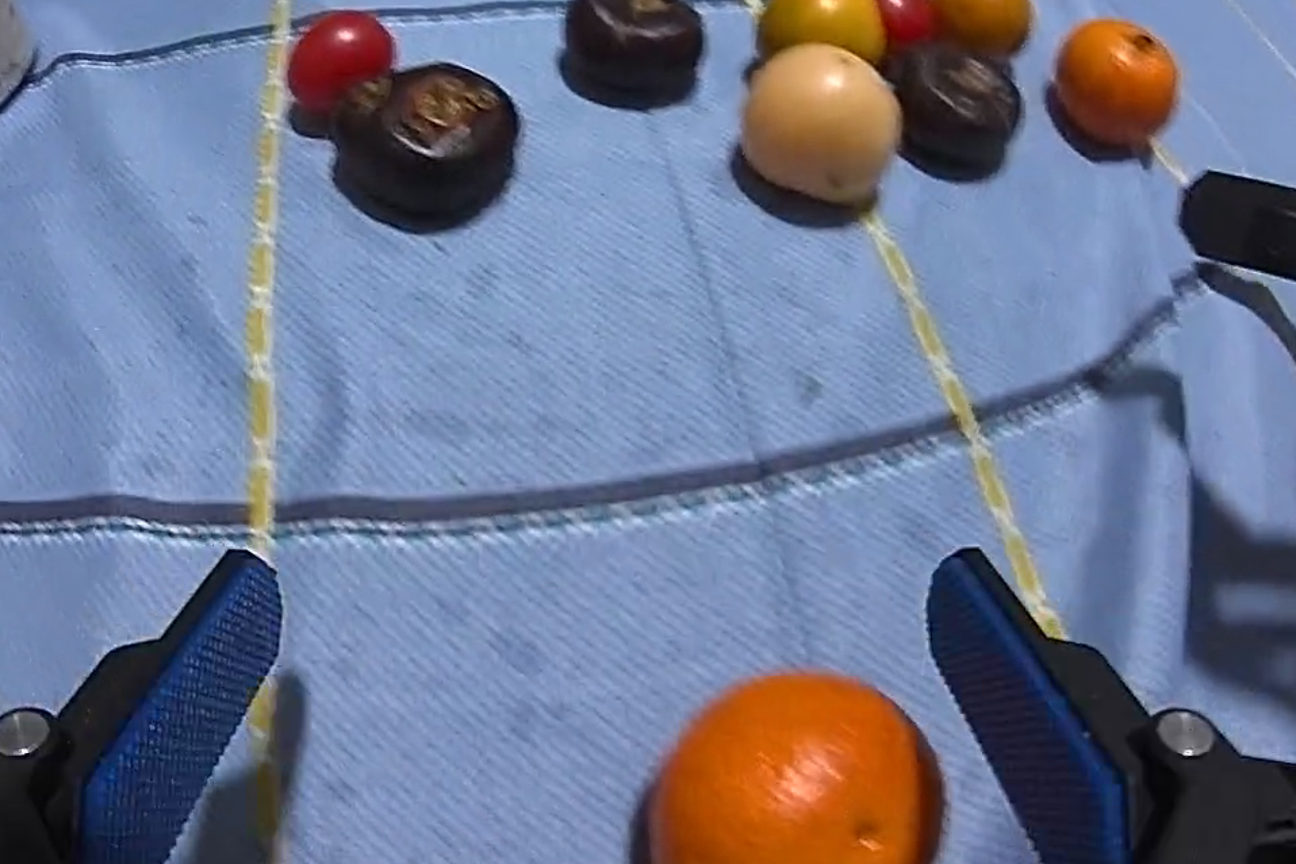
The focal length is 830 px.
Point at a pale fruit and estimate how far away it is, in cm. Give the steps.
Location: (819, 118)
Edge pixels: (745, 98), (899, 147)
Span in pixels = √((899 − 745)² + (147 − 98)²) = 162 px
True span ≈ 4.1 cm
Distance from the camera = focal length × true span / span in pixels = 830 × 4.1 / 162 = 21.0 cm
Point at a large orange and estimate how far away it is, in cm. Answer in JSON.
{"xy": [793, 810], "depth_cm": 9.8}
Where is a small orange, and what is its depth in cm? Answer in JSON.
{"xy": [1115, 81], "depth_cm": 21.8}
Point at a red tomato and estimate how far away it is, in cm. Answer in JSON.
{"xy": [338, 60], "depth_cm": 20.6}
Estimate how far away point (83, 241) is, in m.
0.195
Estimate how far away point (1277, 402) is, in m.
0.185
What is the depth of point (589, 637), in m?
0.150
